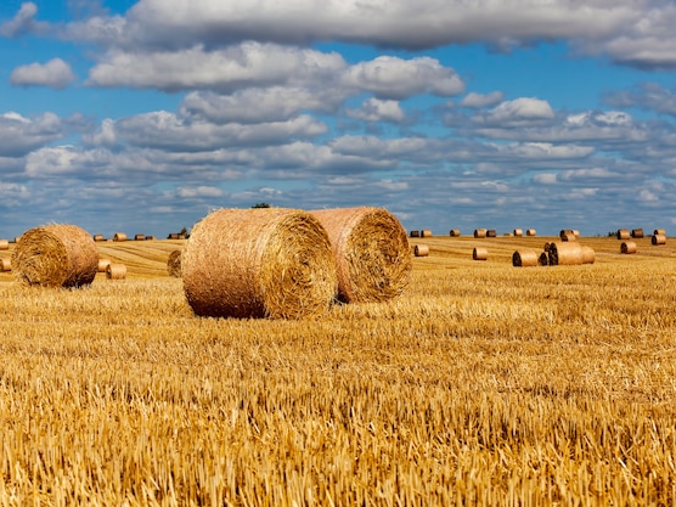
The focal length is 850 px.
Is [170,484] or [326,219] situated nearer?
[170,484]

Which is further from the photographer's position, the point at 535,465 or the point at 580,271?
the point at 580,271

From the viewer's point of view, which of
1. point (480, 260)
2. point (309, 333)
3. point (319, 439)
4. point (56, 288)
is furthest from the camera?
point (480, 260)

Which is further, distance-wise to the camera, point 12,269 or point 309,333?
point 12,269

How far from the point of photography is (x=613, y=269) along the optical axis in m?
23.9

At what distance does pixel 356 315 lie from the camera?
47.7 feet

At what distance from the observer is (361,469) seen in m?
4.47

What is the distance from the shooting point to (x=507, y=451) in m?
5.17

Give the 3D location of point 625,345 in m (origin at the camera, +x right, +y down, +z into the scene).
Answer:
(3.52, 1.13, 10.50)

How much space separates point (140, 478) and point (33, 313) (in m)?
12.5

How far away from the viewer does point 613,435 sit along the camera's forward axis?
18.4ft

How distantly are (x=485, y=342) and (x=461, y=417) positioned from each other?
15.6 feet

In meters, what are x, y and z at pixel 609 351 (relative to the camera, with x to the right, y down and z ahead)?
(3.15, 1.14, 9.96)

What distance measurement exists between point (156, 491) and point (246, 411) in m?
1.90

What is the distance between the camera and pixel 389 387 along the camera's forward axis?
7.21m

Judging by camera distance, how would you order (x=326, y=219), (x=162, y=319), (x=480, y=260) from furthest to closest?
1. (x=480, y=260)
2. (x=326, y=219)
3. (x=162, y=319)

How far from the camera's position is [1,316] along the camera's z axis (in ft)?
50.2

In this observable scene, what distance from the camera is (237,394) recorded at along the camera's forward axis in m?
6.93

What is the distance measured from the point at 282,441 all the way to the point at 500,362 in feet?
14.4

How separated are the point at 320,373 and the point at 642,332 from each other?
18.2ft

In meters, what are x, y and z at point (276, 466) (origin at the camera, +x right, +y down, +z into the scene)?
(-0.33, 1.16, 4.64)

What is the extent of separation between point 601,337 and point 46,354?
7.08m

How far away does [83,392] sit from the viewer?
24.5 feet
